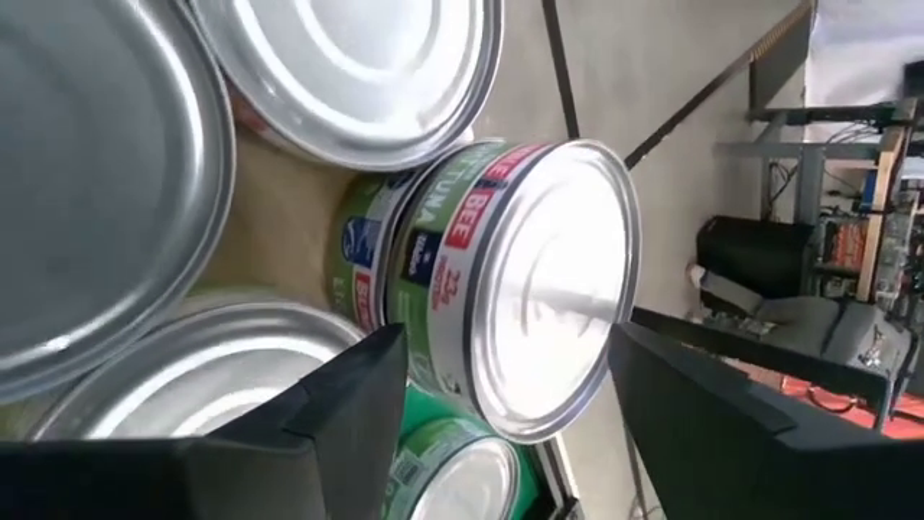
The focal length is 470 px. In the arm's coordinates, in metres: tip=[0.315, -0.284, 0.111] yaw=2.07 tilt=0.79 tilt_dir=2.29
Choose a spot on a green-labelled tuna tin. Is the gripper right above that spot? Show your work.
Green-labelled tuna tin: at (504, 289)
Going straight down, the gripper lands at: (500, 335)
Error right in the image ≈ 0.001 m
Error up in the image ≈ 0.011 m
Image right, in the arm's axes = (cos(yaw), sin(yaw)) = (cos(2.07), sin(2.07)) = (-0.479, 0.878)
Image up, in the arm's axes = (-sin(yaw), cos(yaw)) = (-0.878, -0.479)
Move = error right × image right + error up × image up = 0.001 × (-0.479, 0.878) + 0.011 × (-0.878, -0.479) = (-0.010, -0.004) m
New position = tip + move = (0.315, -0.284) + (-0.010, -0.004) = (0.305, -0.288) m
Length of the move = √((-0.010)² + (-0.004)²) = 0.011 m
Lined up (within 0.02 m)? 0.011 < 0.02, so yes
